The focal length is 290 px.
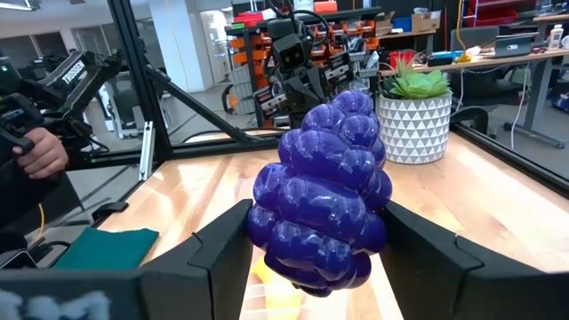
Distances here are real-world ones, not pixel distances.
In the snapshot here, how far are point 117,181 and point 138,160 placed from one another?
237.8 cm

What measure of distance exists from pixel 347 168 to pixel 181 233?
414 millimetres

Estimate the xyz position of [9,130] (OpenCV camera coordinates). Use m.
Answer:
(-0.547, -0.063, 0.565)

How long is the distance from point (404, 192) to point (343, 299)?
0.791 feet

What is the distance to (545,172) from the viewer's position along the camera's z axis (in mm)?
445

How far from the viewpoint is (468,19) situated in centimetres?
344.2

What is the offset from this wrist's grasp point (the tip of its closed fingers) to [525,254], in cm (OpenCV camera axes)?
(26.2, 8.7, 21.5)

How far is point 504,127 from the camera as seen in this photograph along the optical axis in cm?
287.6

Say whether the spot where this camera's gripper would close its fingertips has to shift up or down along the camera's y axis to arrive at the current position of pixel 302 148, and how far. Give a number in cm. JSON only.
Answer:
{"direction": "up", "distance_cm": 2.3}

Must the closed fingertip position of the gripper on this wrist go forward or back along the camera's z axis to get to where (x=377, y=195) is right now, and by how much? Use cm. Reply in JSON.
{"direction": "back", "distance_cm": 1.8}

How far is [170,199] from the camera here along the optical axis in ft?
1.80

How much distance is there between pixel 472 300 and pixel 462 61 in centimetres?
263.0

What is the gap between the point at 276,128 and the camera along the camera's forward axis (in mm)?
851

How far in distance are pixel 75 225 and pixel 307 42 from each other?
2.36 meters

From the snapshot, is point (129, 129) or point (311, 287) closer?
point (311, 287)

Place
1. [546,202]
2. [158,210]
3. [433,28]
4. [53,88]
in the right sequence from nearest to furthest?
[546,202], [158,210], [53,88], [433,28]

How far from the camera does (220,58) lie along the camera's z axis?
16.447ft

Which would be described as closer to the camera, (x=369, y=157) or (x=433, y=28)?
(x=369, y=157)

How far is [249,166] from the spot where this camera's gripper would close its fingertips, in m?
0.55

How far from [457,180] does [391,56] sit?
6.429 feet

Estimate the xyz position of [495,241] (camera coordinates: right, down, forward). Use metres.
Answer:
(0.256, 0.097, 0.349)

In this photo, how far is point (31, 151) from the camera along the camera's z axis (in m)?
0.59

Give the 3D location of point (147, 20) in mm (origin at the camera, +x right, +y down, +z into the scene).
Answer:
(-2296, -2333, 4722)

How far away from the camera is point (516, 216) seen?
1.262 feet

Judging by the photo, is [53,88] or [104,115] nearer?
[53,88]

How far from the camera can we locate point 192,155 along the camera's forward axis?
750 millimetres

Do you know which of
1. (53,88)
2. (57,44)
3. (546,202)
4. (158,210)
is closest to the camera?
(546,202)
